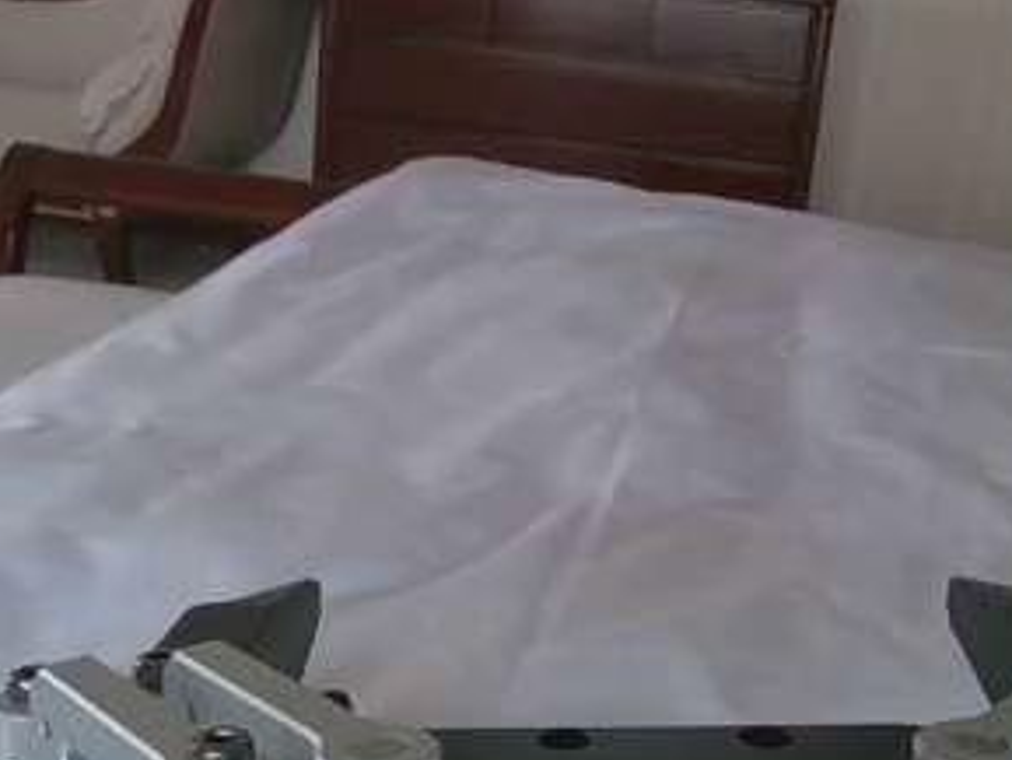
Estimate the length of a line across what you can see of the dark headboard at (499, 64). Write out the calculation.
True span ≈ 111.5 cm
Opposite edges: (324, 56), (821, 80)
Span in the image = √((821 − 324)² + (80 − 56)²) = 498 px
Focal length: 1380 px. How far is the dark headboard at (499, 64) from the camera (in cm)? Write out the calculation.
Distance = focal length × true span / span in the image = 1380 × 111.5 / 498 = 309.0 cm
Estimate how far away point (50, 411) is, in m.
0.809
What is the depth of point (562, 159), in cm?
311.7
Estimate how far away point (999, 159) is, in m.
3.407
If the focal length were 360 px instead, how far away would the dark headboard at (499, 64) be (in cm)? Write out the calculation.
Distance = focal length × true span / span in the image = 360 × 111.5 / 498 = 80.6 cm
